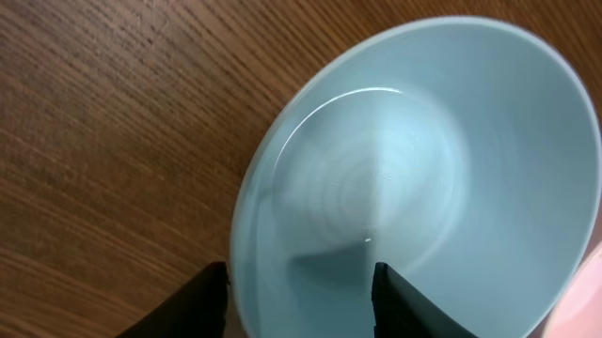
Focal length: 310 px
### Which way is the light blue bowl @ <423, 172> from the gripper, left or right?
A. left
B. right
B

### What's the straight-line gap from fingertip to the pink bowl @ <576, 319>?
A. 0.051 m
B. 0.196 m
C. 0.026 m
D. 0.100 m
B

### How far must the jaws travel forward to reach the level of the light blue bowl @ <423, 172>?
A. 0.093 m
B. 0.015 m
C. 0.051 m
D. 0.028 m
C

### Is moving up or moving down in the wrist cam view what aims the gripper at the light blue bowl @ <423, 172>?
A. up
B. down
A

